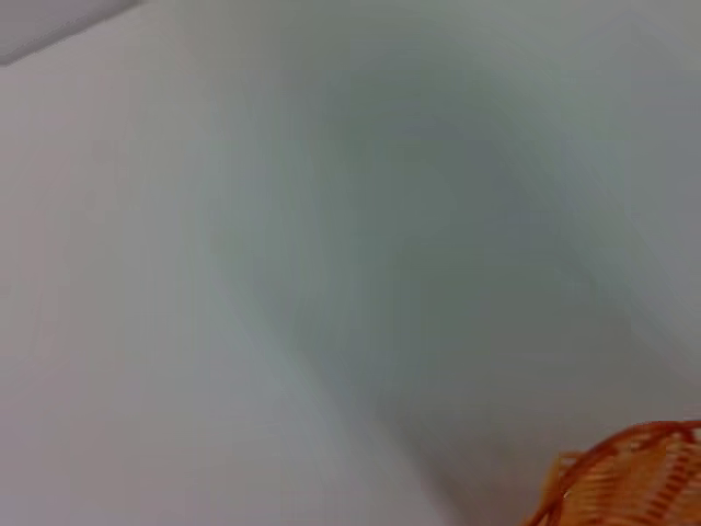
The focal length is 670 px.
* **the spot at pixel (16, 260) depth:** 255 millimetres
* **range to the spot at pixel (387, 460):** 253 millimetres
* **depth of the spot at pixel (395, 252):** 284 millimetres
